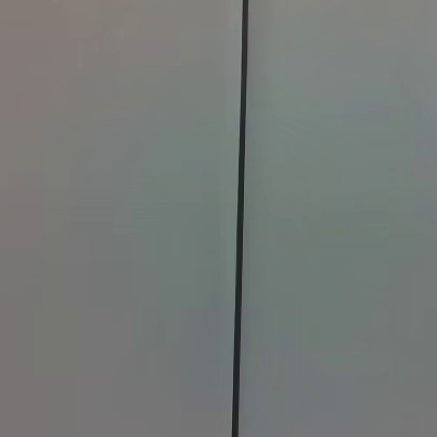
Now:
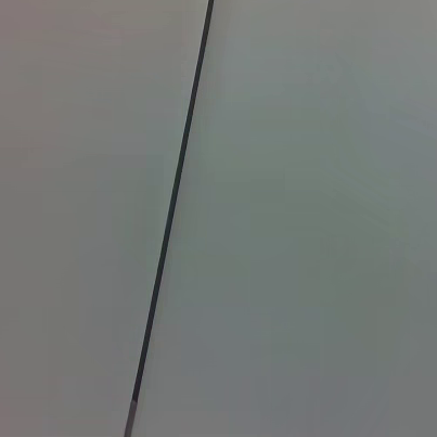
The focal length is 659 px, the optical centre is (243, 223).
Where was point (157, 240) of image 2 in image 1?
[229, 285]
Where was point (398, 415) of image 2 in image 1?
out of view
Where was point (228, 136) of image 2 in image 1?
[287, 157]
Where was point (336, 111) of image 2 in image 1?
[404, 107]
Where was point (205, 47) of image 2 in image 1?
[246, 66]
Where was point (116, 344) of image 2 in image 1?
[203, 409]
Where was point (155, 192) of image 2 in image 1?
[218, 233]
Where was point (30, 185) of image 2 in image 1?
[84, 249]
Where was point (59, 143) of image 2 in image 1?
[106, 198]
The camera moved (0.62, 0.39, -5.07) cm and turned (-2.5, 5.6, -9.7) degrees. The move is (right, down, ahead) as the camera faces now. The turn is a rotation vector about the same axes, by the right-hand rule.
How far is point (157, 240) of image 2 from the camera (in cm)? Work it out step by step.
Same point in image 1: (229, 285)
Lens distortion: small
Corrected for the turn = (229, 285) rotated by (2.5, -5.6, 9.7) degrees = (157, 248)
Parallax in y = 248 − 240 = 8 px, too small to triangulate
Estimated depth ≈ 45.8 cm
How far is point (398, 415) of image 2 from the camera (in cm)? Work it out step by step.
Same point in image 1: out of view, so can't triangulate
Estimated depth ≈ 46.7 cm
